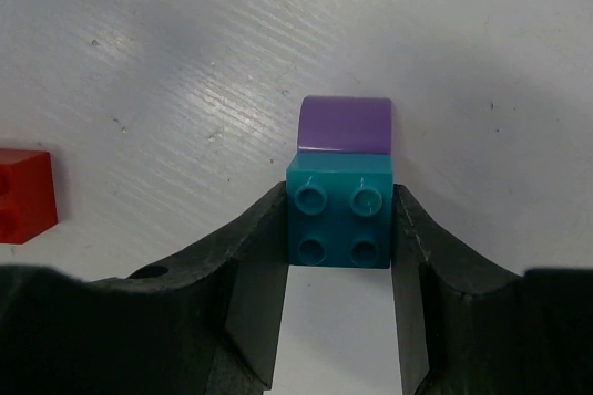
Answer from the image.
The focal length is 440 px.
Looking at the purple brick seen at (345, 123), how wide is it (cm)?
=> 2.0 centimeters
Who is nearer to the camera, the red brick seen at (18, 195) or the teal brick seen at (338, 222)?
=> The teal brick
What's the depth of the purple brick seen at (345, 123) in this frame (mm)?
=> 146 millimeters
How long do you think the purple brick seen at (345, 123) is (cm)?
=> 3.1 centimeters
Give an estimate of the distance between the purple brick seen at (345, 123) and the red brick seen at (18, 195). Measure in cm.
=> 12.3 centimeters
